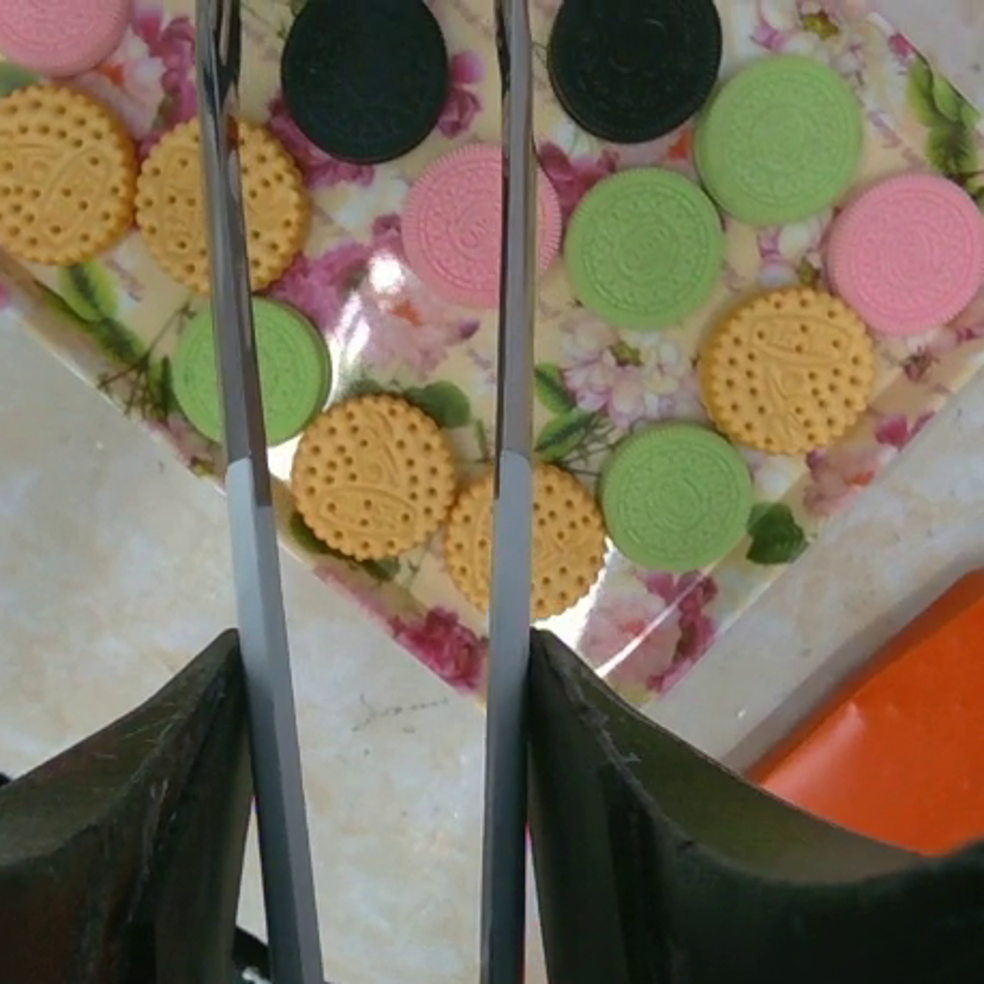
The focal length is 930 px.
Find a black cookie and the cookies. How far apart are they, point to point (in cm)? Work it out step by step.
Black cookie: pixel (363, 76), depth: about 24.7 cm
Cookies: pixel (642, 247), depth: about 25.8 cm
Gap in the image plane: about 8.8 cm
Depth gap = 25.8 - 24.7 = 1.1 cm
Total distance = sqrt(gap in the image plane^2 + depth gap^2) = sqrt(8.8^2 + 1.1^2) = 8.9 cm
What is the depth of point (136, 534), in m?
0.29
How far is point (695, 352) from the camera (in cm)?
27.2
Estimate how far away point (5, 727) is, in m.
0.30
